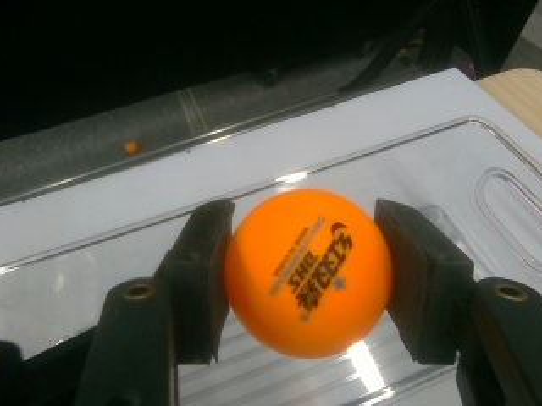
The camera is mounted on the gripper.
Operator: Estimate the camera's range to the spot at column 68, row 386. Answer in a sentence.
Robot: The range from the camera to the spot at column 68, row 386 is 5.9 centimetres.
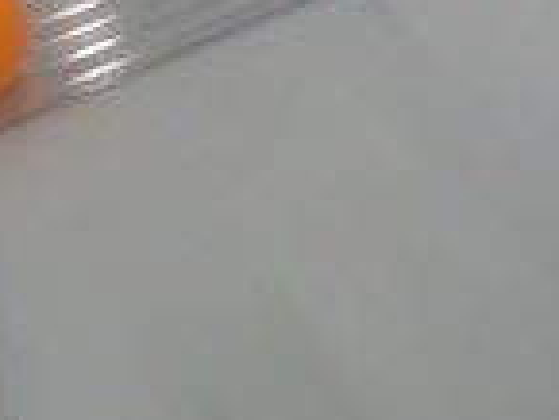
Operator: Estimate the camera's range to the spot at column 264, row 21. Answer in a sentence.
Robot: The range from the camera to the spot at column 264, row 21 is 28.1 centimetres.
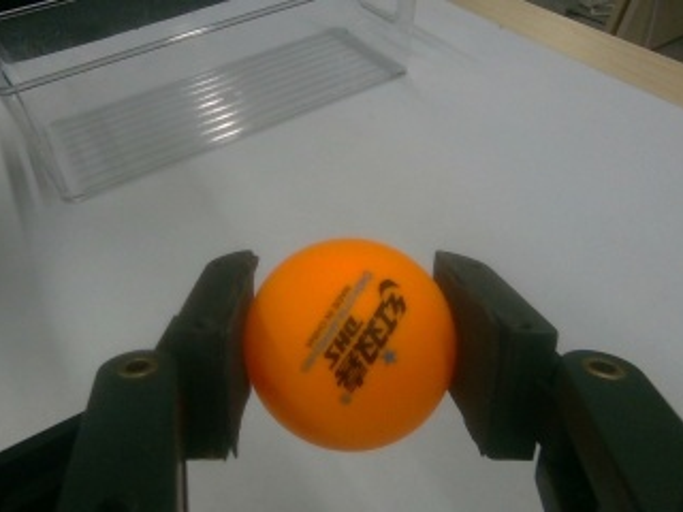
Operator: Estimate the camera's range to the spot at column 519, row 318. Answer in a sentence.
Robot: The range from the camera to the spot at column 519, row 318 is 7.3 centimetres.
